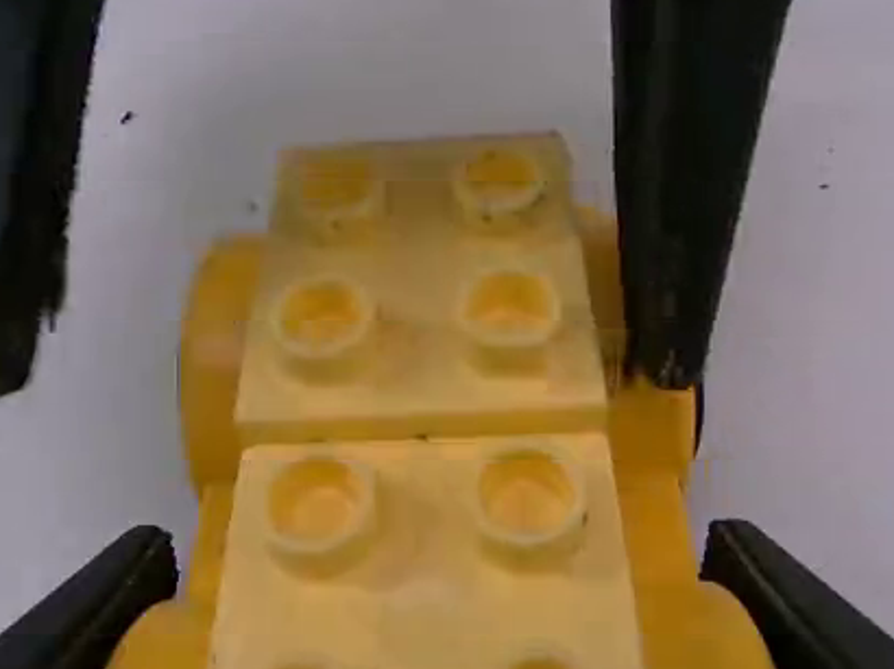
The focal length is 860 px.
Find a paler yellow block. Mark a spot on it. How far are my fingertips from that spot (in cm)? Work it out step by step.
Where the fingertips would meet: at (451, 574), depth ≈ 9.5 cm
Paler yellow block: at (426, 611), depth ≈ 6.4 cm
Forward = object depth - fingertip depth = 6.4 - 9.5 = -3.1 cm
Right of the fingertips ≈ -0.2 cm
Down from the fingertips ≈ -0.8 cm
Total distance = √(forward² + right² + down²) = √((-3.1)² + (-0.2)² + (-0.8)²) = 3.2 cm
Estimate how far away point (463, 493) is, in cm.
7.1
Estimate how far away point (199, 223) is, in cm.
15.2
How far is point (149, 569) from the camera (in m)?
0.083
